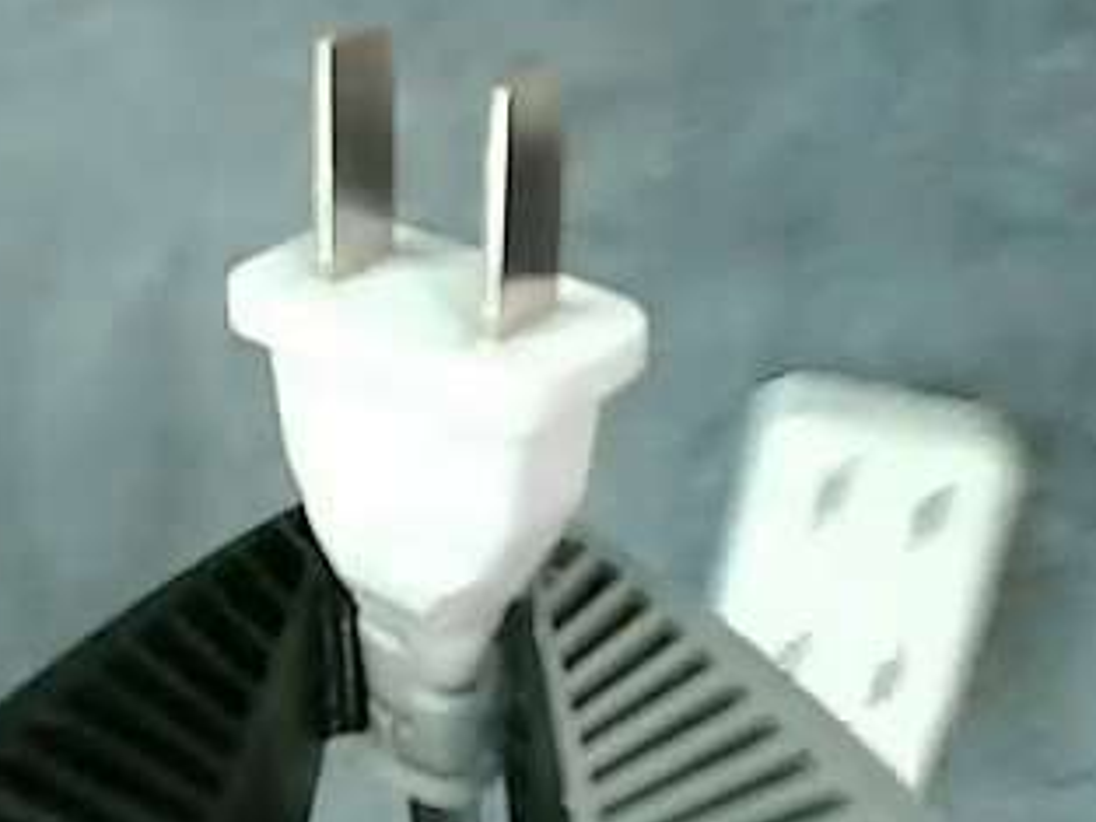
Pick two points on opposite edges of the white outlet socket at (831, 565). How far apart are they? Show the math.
Real span: about 3.2 cm
Edges: (721, 536), (989, 608)
Span in pixels = sqrt((989 - 721)^2 + (608 - 536)^2) = 278 px
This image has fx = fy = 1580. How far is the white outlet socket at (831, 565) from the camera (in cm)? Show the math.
Distance = focal length * real span / span in pixels = 1580 * 3.2 / 278 = 18.2 cm
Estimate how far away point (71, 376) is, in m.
0.218
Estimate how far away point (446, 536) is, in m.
0.110
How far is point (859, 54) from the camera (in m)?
0.192
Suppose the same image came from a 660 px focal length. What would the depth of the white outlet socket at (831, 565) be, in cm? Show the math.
Distance = focal length * real span / span in pixels = 660 * 3.2 / 278 = 7.6 cm
